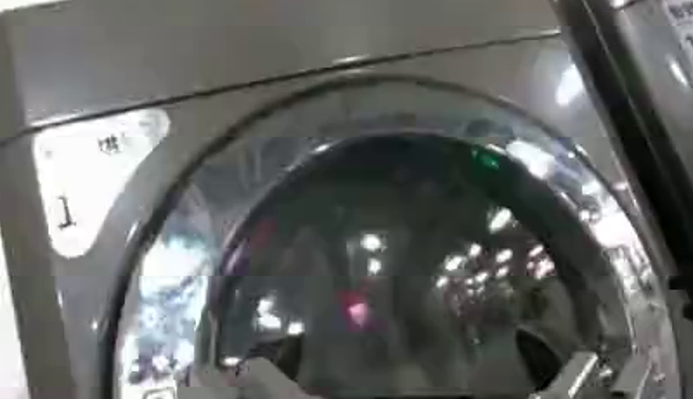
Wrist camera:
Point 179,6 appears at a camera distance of 62.2 centimeters.
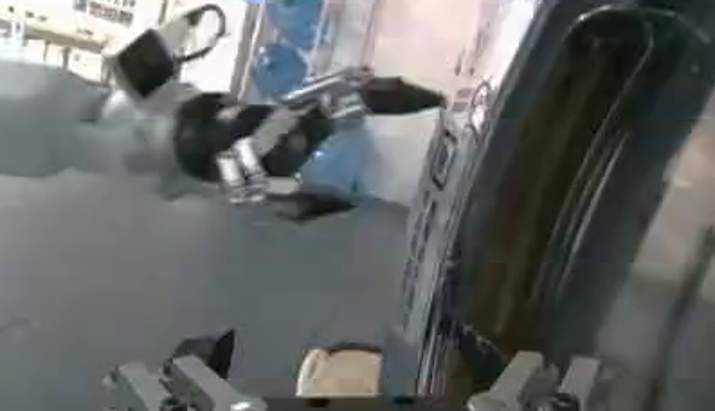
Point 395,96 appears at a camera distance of 39.8 centimeters.
